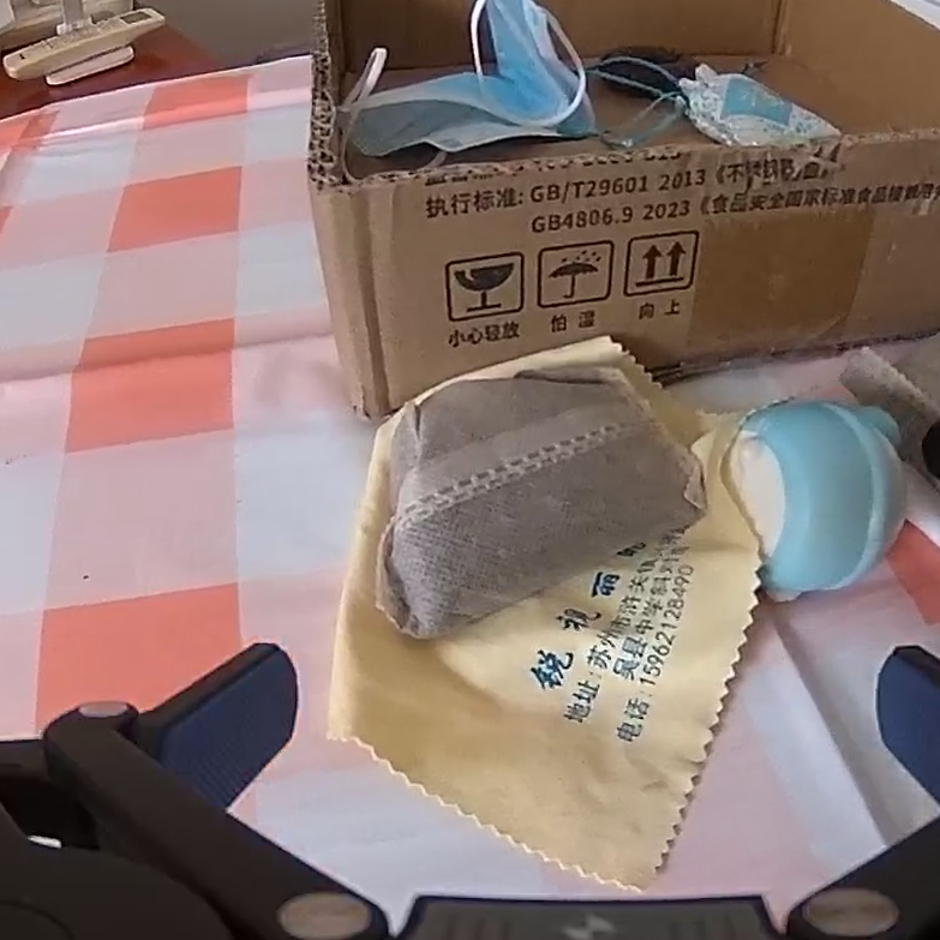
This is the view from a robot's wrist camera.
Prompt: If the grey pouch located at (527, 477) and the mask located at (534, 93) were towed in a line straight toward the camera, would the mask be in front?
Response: No.

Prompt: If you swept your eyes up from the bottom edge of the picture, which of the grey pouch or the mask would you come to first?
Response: The grey pouch.

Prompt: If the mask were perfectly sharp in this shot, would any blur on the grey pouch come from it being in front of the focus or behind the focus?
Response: In front of the focus.

